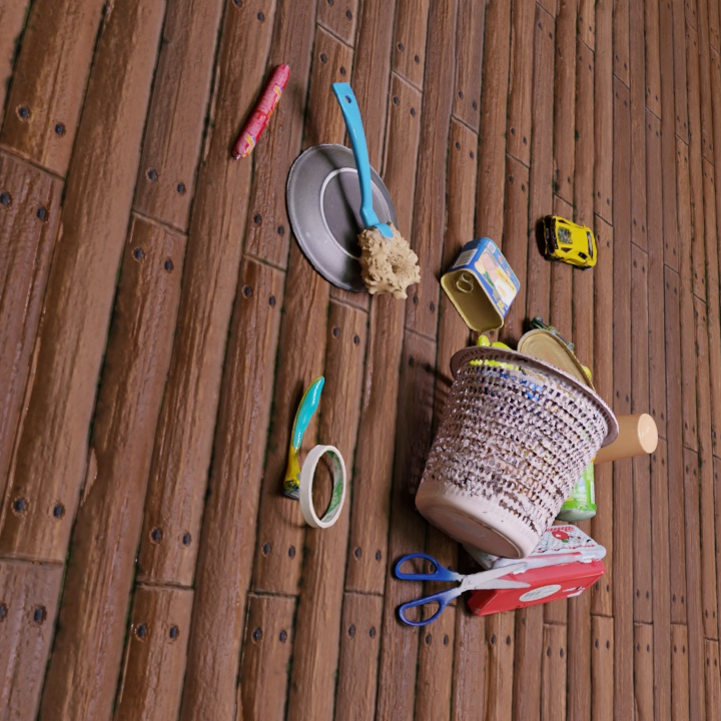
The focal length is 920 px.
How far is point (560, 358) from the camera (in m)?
1.262
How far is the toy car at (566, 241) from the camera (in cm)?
146.1
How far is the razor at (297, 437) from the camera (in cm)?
96.7
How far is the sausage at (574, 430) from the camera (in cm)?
121.9
